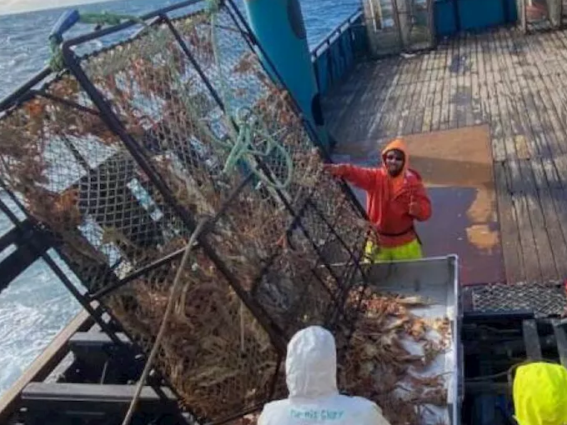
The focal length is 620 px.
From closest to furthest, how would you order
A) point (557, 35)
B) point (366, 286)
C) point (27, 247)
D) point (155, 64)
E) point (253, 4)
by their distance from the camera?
point (27, 247), point (155, 64), point (366, 286), point (253, 4), point (557, 35)

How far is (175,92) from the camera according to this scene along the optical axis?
3.75 m

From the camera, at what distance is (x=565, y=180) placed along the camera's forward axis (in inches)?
292

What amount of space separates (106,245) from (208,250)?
67 centimetres

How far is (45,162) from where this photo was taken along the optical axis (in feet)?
10.3

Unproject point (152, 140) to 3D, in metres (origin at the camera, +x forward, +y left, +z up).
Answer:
(3.41, 0.69, 0.38)

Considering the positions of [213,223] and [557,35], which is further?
[557,35]

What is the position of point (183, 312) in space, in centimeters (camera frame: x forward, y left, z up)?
(330, 51, -52)

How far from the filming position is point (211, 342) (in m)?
3.42

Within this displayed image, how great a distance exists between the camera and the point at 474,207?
7256 mm

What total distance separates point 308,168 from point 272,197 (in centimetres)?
52

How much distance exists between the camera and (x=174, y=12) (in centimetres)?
448

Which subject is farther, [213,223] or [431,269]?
[431,269]

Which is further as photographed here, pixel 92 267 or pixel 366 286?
pixel 366 286

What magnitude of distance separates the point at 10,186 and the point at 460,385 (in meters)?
2.60

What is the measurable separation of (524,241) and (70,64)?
489 cm

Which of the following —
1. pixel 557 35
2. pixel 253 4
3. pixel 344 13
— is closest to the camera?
pixel 253 4

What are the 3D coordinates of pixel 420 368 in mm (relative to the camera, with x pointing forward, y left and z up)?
(3727, -836, -953)

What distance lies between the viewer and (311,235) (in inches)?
163

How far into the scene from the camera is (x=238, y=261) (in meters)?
3.42

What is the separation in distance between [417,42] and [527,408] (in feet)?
50.4

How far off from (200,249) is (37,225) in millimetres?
777

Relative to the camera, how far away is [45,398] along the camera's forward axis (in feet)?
15.7
